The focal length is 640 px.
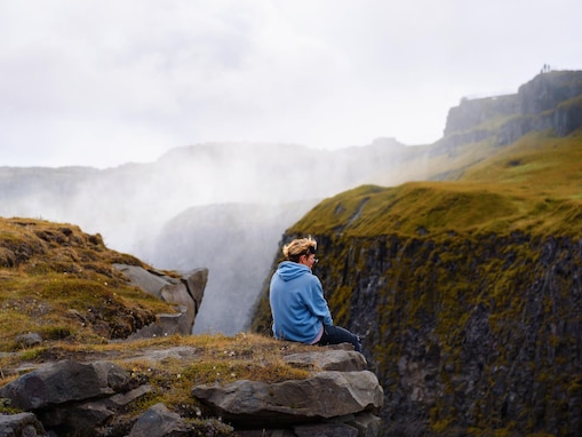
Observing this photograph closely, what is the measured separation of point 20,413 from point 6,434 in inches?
45.4

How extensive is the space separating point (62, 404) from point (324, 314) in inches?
306

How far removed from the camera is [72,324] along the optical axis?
26.1m

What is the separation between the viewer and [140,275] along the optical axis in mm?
39968

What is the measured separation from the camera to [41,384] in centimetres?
1457

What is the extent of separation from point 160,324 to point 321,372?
17.9 m

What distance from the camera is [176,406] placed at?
1462 cm

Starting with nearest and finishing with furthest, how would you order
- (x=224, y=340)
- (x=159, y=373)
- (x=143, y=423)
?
(x=143, y=423) → (x=159, y=373) → (x=224, y=340)

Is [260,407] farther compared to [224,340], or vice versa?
[224,340]

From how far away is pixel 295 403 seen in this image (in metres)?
14.6

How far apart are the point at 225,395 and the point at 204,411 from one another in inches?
25.4

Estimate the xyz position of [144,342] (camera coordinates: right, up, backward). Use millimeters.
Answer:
(-4991, -4235, -21988)

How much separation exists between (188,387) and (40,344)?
804 centimetres

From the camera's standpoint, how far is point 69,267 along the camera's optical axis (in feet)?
118

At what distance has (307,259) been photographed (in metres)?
19.3

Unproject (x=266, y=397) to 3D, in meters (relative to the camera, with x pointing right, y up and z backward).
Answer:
(-0.54, -4.03, -14.43)

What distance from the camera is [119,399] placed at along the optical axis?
50.0 feet

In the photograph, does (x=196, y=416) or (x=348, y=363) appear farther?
(x=348, y=363)

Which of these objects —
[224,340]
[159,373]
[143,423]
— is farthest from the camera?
[224,340]

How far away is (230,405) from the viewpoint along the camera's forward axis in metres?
14.2

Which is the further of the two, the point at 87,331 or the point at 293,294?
the point at 87,331

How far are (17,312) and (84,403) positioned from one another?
12942 millimetres

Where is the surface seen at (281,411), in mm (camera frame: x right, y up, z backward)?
(-203, -4291, -14268)
